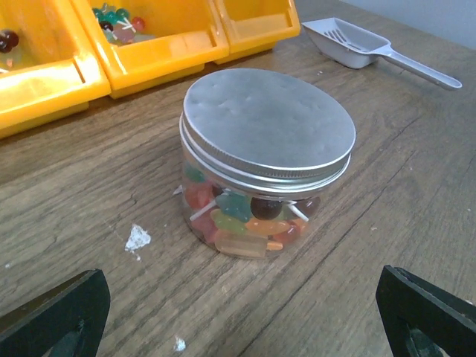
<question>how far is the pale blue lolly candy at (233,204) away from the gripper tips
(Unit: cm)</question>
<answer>About 4.7 cm straight-line.</answer>
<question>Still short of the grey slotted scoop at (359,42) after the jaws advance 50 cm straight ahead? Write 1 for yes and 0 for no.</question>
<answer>0</answer>
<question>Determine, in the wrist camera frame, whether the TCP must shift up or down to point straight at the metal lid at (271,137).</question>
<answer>Go up to aim at the metal lid at (271,137).</answer>
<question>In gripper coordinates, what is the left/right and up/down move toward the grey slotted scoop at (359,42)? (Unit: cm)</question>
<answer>To line the gripper up with the grey slotted scoop at (359,42) in its own frame, it should move 16.7 cm right and 7.7 cm up.</answer>
